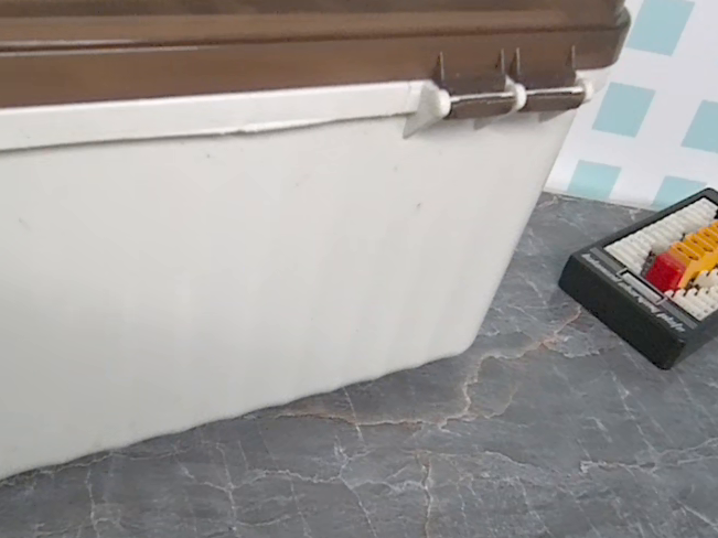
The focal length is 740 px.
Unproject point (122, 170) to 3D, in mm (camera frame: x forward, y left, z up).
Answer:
(173, 56, 21)

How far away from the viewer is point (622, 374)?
33.8 cm

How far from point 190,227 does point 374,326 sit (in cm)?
9.2

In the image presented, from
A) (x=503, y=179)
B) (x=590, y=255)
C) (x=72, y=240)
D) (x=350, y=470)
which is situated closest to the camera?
(x=72, y=240)

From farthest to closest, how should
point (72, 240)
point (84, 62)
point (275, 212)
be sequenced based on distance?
point (275, 212) > point (72, 240) > point (84, 62)

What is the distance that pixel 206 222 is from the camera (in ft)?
0.642

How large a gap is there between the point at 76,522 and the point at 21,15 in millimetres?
146

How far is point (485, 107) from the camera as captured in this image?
20.3 centimetres

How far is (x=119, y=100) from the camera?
0.532 feet

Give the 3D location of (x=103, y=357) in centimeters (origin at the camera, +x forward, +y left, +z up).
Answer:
(21.2, 7.5, -2.5)

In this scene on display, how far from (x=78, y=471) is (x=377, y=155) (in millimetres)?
140

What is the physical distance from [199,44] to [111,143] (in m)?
0.029

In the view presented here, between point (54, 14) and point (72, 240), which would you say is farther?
point (72, 240)

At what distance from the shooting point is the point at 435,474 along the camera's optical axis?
27.4cm

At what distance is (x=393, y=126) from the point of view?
0.205 metres

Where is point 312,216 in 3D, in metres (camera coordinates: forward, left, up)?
(0.213, 0.014, 0.014)

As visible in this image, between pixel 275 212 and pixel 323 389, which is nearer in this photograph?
pixel 275 212

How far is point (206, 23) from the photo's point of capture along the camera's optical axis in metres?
0.173

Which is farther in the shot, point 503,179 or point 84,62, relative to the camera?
point 503,179

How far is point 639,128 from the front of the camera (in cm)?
47.1

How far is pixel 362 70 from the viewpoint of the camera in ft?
0.620

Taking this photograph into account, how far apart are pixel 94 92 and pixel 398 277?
0.407 ft

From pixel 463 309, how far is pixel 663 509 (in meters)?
0.105
